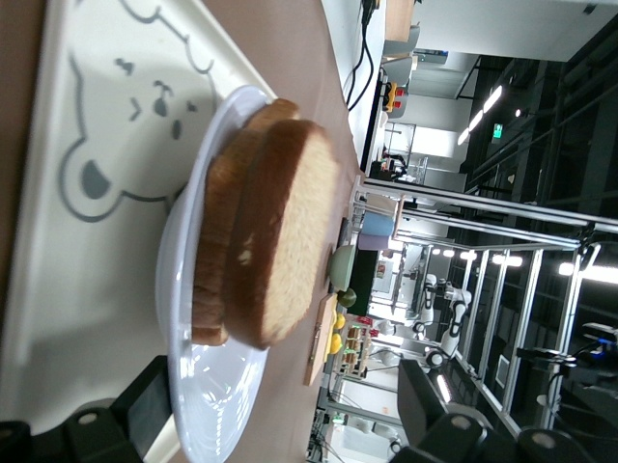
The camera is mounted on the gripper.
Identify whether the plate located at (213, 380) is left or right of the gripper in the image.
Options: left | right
left
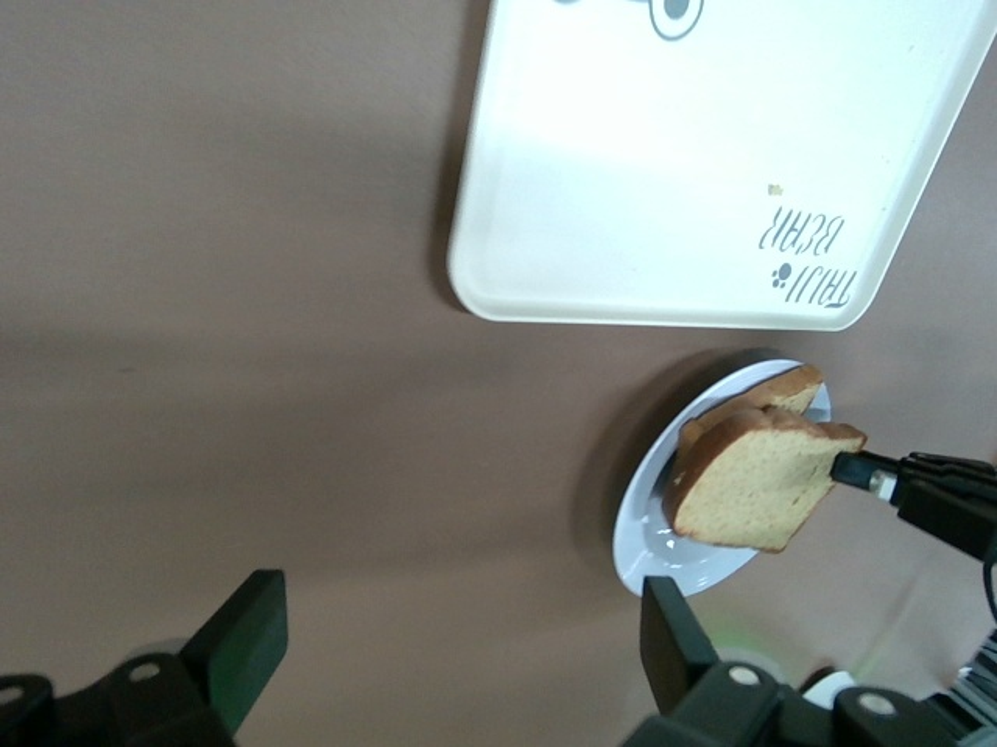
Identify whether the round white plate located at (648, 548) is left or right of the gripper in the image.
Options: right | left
right
